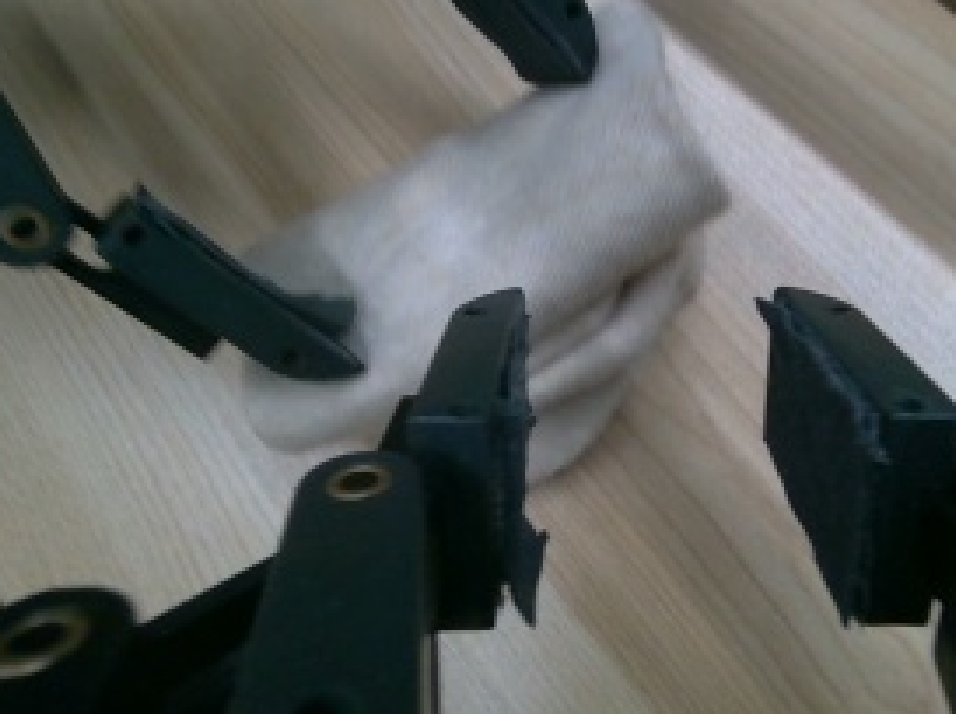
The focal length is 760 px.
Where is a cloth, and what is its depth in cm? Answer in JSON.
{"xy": [555, 201], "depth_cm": 11.4}
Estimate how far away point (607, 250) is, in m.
0.12
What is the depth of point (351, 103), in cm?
17.1
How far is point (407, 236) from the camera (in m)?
0.13
